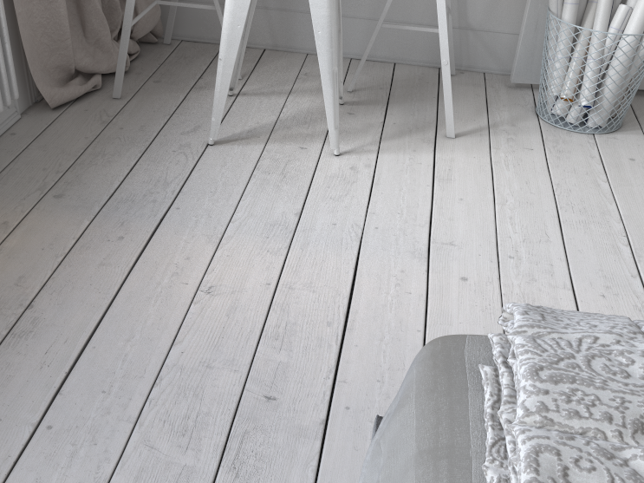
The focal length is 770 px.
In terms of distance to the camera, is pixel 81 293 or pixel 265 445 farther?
pixel 81 293

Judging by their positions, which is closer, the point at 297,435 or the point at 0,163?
the point at 297,435

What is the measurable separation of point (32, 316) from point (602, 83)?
1.95 meters

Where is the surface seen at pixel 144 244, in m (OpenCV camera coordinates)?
(-0.44, 0.01, 1.90)

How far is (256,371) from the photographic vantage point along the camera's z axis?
5.07 feet

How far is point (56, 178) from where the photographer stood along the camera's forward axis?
214cm

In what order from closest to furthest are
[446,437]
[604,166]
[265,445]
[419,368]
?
[446,437], [419,368], [265,445], [604,166]

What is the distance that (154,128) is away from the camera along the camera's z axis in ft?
8.02

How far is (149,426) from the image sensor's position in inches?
55.3

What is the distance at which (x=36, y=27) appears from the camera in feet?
7.86

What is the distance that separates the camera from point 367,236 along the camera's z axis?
2.00m

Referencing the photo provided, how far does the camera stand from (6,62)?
2.16 metres

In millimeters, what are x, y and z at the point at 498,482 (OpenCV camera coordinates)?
(153, 209, 664)

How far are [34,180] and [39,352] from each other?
0.73 meters

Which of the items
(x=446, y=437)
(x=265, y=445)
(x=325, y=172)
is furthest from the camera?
(x=325, y=172)

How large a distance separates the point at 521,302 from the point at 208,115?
1.26m

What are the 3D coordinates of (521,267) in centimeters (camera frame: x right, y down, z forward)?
(49, 7, 193)

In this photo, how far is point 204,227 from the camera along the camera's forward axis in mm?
1981

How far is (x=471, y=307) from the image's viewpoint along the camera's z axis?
1777 millimetres

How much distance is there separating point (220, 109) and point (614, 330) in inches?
67.2

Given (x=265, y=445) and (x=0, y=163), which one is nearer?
(x=265, y=445)

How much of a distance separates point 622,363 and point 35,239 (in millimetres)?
1519

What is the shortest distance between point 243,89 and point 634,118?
1383 millimetres
